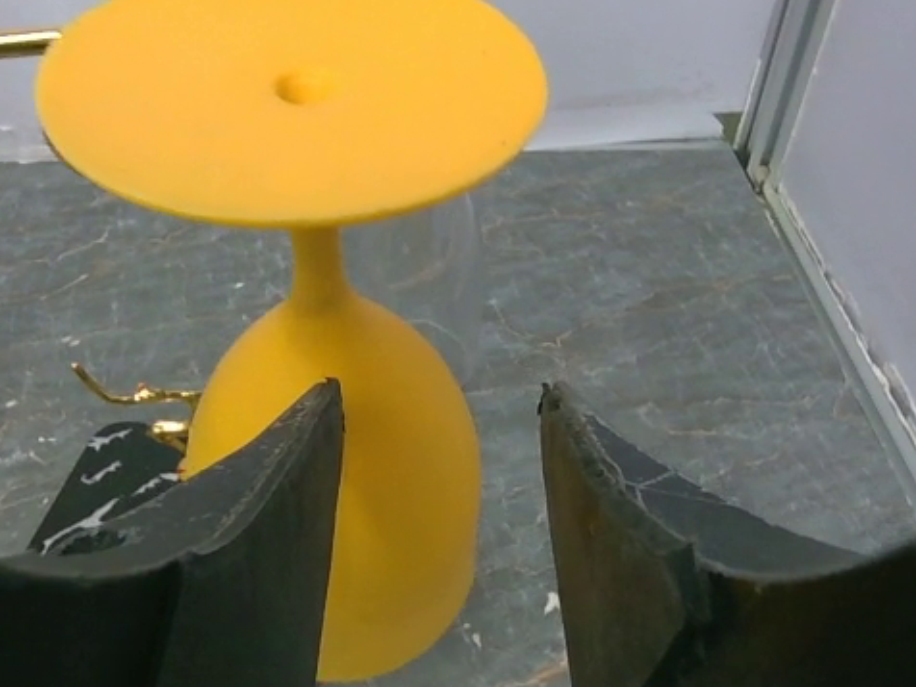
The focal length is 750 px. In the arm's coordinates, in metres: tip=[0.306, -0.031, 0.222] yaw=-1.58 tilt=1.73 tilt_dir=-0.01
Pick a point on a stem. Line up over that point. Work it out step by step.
Stem: at (320, 278)
Where the gripper would land: (440, 403)
Offset right in the picture ≈ -0.023 m
Offset up in the picture ≈ 0.015 m
Picture right, in the arm's axes = (cos(yaw), sin(yaw)) = (cos(-1.58), sin(-1.58)) = (-0.009, -1.000)
Picture up, in the arm's axes = (-sin(yaw), cos(yaw)) = (1.000, -0.009)
Move = offset right · picture right + offset up · picture up = -0.023 · (-0.009, -1.000) + 0.015 · (1.000, -0.009) = (0.015, 0.023) m
Goal = tip + move = (0.306, -0.031) + (0.015, 0.023) = (0.321, -0.008) m
Distance to move = √(0.015² + 0.023²) = 0.027 m
Lined up before moving (within 0.02 m)? 0.027 ≥ 0.02, so no
